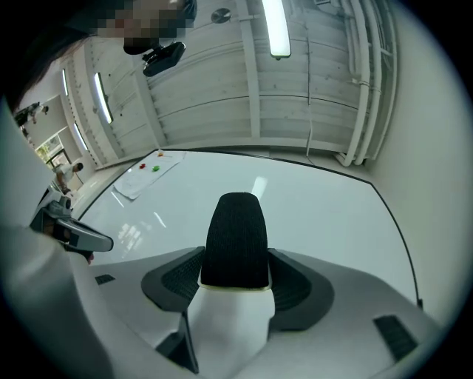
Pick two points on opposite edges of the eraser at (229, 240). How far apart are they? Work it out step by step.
Physical span ≈ 5.6 cm
Opposite edges: (206, 240), (267, 240)
Span in pixels = 267 - 206 = 61 px
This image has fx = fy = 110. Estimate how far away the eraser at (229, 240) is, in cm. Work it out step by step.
Distance = focal length × physical span / span in pixels = 110 × 5.6 / 61 = 10.1 cm
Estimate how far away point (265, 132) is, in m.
1.432
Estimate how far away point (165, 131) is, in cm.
172.3
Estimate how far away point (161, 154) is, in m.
0.474
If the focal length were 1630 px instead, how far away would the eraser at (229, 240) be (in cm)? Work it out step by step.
Distance = focal length × physical span / span in pixels = 1630 × 5.6 / 61 = 149.6 cm
